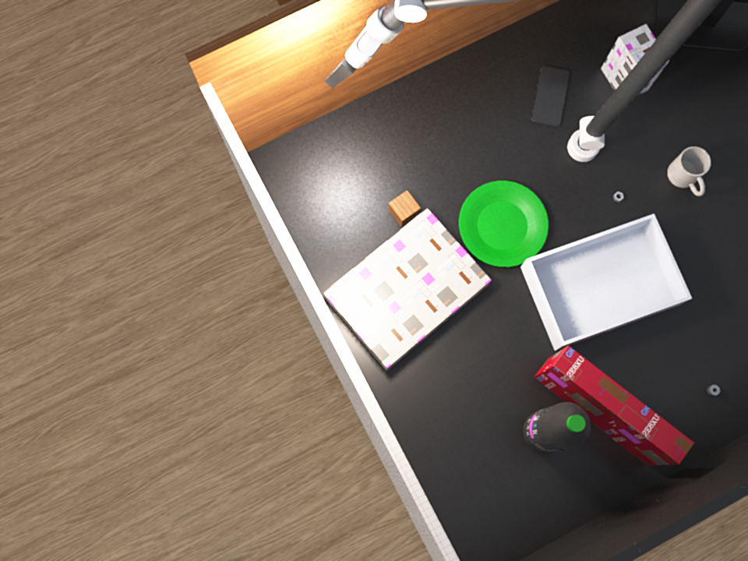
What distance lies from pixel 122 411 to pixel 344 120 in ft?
4.032

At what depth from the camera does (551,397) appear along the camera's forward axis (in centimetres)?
188.5

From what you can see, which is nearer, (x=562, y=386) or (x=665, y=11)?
(x=562, y=386)

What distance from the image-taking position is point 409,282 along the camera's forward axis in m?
1.886

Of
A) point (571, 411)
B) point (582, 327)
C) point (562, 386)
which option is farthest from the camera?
point (582, 327)

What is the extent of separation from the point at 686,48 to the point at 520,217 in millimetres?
587

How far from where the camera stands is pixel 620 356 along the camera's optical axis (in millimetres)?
1905

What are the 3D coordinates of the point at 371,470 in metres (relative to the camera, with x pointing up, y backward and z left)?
(-0.574, -2.632, 0.008)

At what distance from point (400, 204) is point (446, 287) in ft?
0.699

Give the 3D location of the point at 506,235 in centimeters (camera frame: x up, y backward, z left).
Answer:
(10.1, -196.0, -29.9)

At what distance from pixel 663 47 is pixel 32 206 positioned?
6.809ft

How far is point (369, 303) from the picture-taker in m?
1.876

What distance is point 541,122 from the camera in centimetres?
201.5

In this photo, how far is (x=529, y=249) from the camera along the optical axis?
1.942 metres

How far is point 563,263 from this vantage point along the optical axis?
6.388ft

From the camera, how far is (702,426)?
73.74 inches
